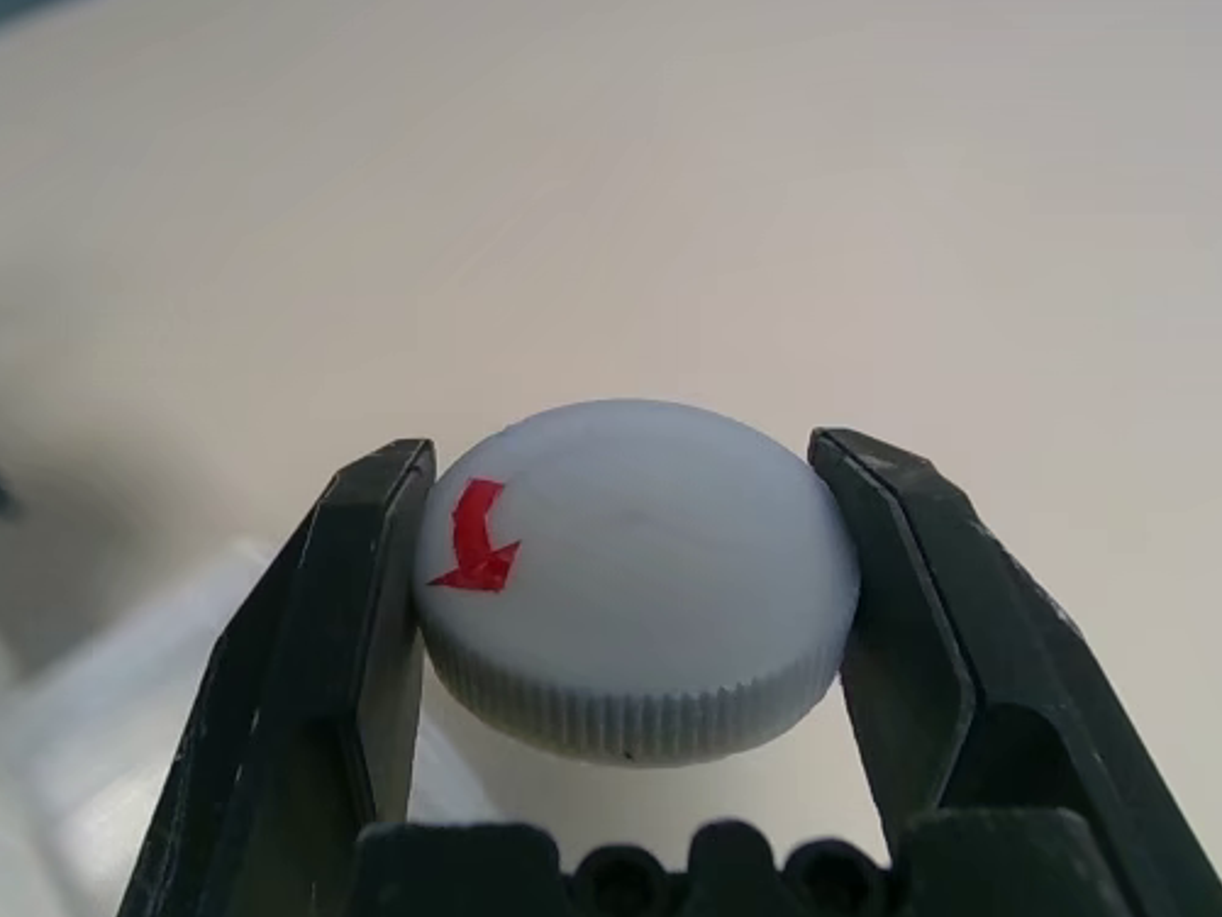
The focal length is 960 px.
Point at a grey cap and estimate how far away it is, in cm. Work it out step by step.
Position in the image: (637, 576)
Edge pixels: (415, 584), (854, 584)
Apparent span = 854 − 415 = 439 px
True span ≈ 4.8 cm
Distance = focal length × true span ÷ apparent span = 960 × 4.8 ÷ 439 = 10.5 cm
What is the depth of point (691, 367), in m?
0.32
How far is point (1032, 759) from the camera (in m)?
0.08
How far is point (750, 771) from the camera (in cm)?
23.3
